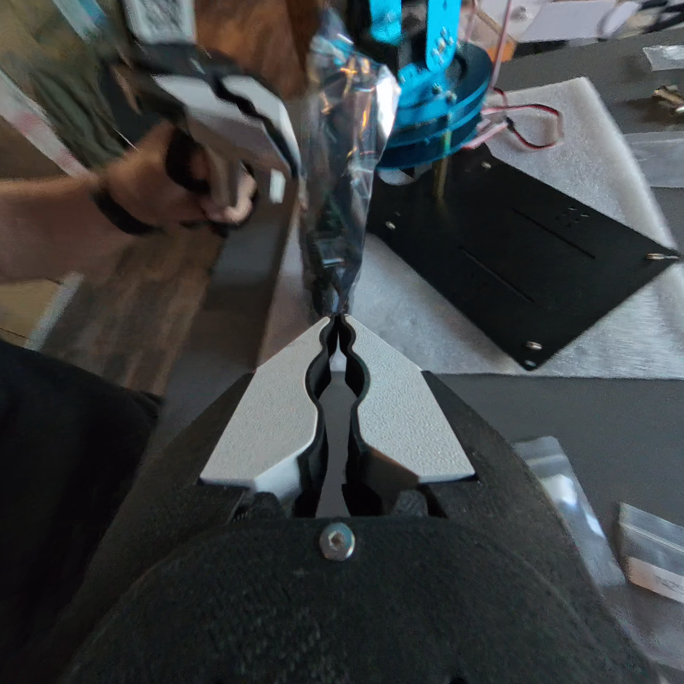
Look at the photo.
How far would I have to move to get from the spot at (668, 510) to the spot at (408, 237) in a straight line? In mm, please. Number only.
216
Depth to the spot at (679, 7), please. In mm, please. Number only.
1860
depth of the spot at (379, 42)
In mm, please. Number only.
182
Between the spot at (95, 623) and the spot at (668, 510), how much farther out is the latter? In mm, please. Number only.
95
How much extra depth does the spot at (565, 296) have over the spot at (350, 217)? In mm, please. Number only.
57
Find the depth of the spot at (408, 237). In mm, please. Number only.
230
